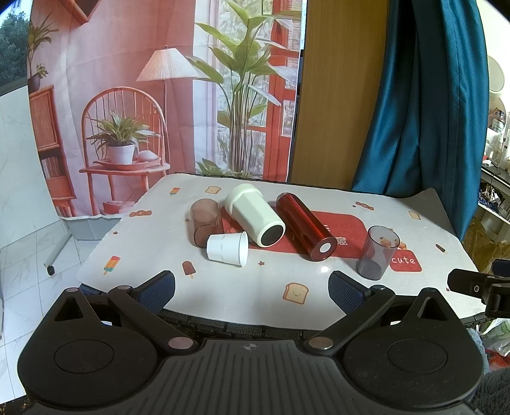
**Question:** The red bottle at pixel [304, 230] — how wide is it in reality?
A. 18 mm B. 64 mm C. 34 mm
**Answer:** B. 64 mm

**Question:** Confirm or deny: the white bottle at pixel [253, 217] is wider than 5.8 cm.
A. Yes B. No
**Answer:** A. Yes

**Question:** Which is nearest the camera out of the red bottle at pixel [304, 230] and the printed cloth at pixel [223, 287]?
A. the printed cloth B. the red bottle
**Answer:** A. the printed cloth

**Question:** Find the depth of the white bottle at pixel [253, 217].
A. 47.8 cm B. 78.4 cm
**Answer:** A. 47.8 cm

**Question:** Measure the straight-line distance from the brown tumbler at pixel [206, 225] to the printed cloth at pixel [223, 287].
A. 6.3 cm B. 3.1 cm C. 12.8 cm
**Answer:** C. 12.8 cm

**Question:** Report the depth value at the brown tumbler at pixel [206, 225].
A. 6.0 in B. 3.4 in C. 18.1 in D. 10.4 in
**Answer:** C. 18.1 in

